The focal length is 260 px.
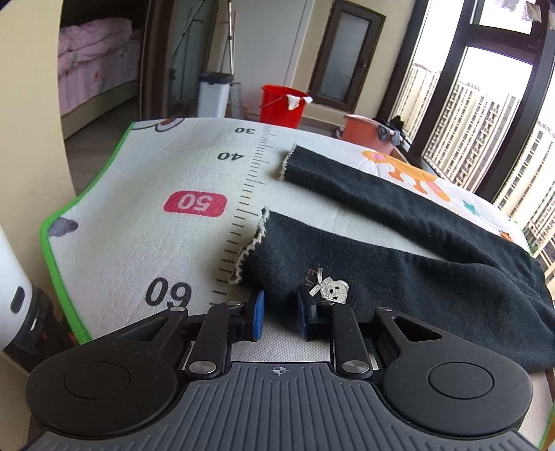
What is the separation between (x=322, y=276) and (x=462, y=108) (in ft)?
5.105

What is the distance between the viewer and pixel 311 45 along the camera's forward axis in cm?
165.5

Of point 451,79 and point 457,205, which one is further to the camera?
point 451,79

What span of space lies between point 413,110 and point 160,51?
1727 millimetres

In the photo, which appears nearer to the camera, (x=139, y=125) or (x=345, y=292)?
(x=345, y=292)

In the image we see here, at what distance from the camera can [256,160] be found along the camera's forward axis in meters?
0.309

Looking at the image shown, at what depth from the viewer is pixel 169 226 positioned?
201 mm

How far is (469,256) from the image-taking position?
23.6 cm

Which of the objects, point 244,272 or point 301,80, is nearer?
point 244,272

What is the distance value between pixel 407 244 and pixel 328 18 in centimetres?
208.4

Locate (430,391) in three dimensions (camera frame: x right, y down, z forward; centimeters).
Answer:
(3.7, 3.9, 4.5)

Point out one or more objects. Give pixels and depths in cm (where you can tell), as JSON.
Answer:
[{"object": "cartoon-printed play mat", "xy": [138, 194]}, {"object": "small silver emblem", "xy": [331, 288], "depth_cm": 16.9}]

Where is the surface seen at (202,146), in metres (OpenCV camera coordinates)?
(-0.111, -0.120, 0.352)

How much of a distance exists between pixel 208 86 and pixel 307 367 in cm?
160.3

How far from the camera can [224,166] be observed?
0.927 ft

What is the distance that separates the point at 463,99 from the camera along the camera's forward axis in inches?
42.11

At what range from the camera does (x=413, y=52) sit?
1.531m

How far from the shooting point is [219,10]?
4.580 ft
